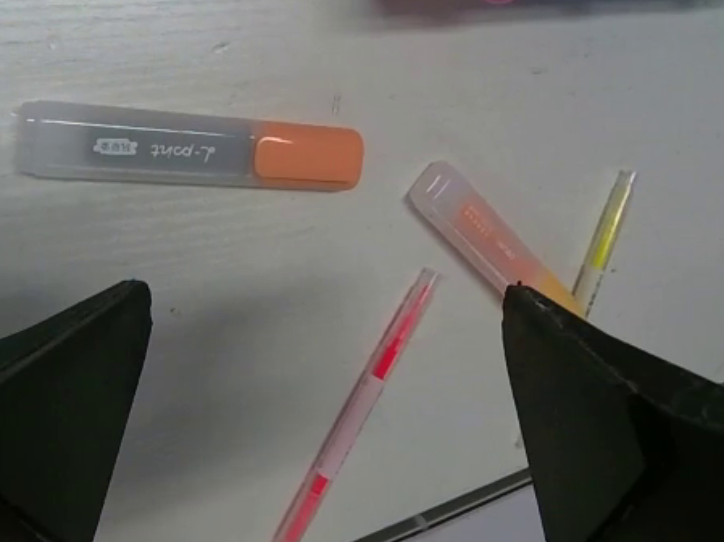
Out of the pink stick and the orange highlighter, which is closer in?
The orange highlighter.

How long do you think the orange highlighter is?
~11.7 centimeters.

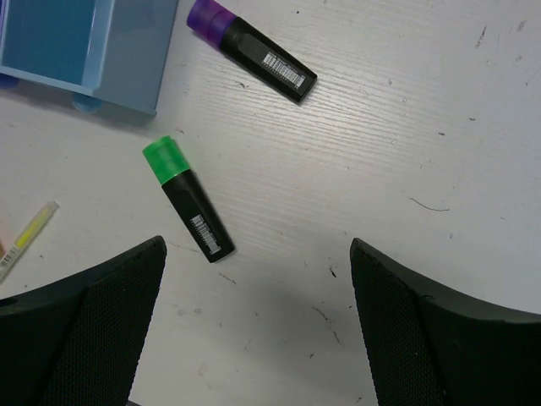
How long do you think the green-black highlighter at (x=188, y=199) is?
~10.6 centimeters.

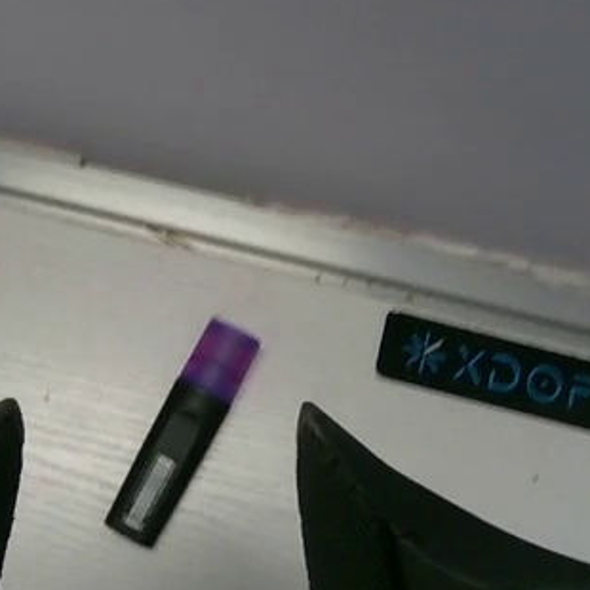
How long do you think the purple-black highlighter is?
~10.5 centimeters.

